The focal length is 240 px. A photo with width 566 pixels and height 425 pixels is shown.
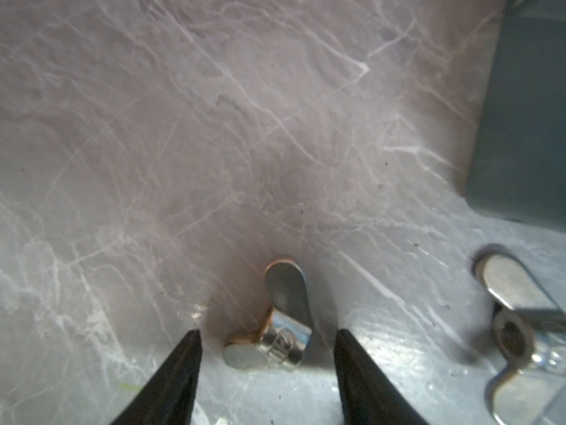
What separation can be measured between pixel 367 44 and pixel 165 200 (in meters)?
0.097

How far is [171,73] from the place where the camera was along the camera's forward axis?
0.299 ft

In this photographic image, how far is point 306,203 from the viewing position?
3.79 inches

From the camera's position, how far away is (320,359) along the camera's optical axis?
0.104 metres

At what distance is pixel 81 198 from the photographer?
9.7cm

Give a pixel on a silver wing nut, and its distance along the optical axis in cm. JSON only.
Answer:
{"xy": [279, 331], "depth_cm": 9.4}

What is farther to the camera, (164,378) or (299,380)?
(299,380)

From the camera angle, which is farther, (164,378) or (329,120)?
(329,120)

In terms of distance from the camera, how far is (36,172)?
9.6 cm

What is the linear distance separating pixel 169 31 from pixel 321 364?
0.465ft

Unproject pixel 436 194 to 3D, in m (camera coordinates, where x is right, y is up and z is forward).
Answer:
(0.058, 0.007, 0.095)

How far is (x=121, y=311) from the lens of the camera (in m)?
0.103

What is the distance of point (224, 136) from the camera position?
94 millimetres

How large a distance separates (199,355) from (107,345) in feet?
0.164

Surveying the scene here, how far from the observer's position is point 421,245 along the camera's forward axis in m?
0.097

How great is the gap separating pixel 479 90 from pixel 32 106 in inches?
6.98

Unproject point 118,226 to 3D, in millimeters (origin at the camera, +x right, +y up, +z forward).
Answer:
(-71, -6, 98)
